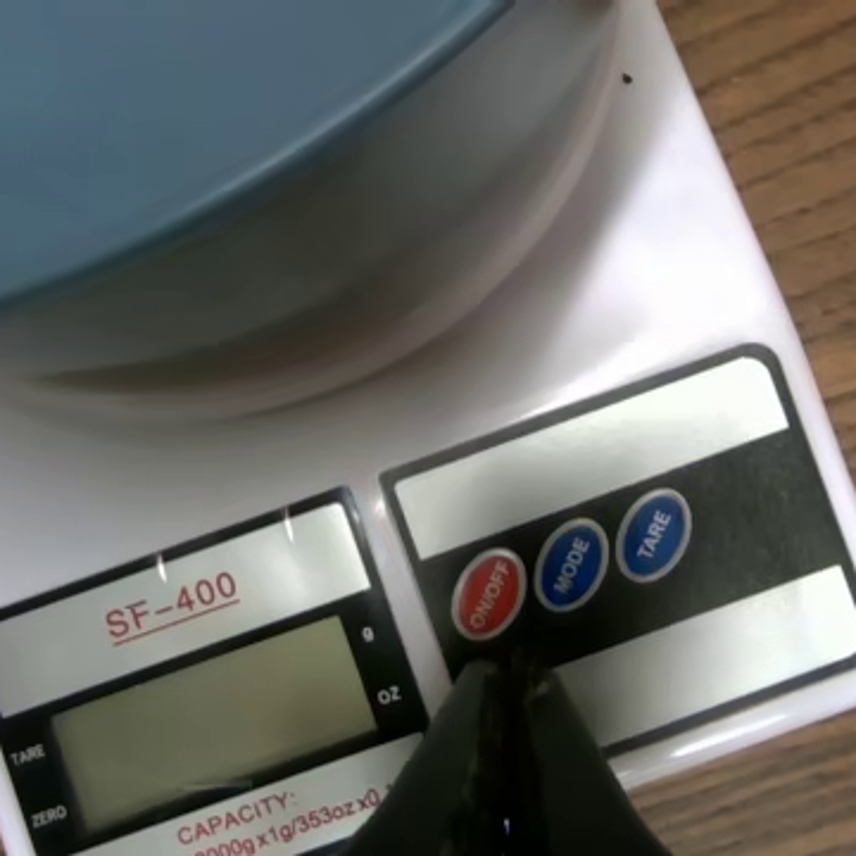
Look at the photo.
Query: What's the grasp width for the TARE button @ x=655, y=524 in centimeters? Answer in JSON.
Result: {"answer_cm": 1.2}
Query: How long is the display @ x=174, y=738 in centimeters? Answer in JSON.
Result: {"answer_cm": 5.0}
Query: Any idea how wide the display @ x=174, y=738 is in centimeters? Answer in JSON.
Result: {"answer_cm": 2.2}
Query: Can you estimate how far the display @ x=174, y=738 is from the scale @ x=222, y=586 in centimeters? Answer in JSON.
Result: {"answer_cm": 2.6}
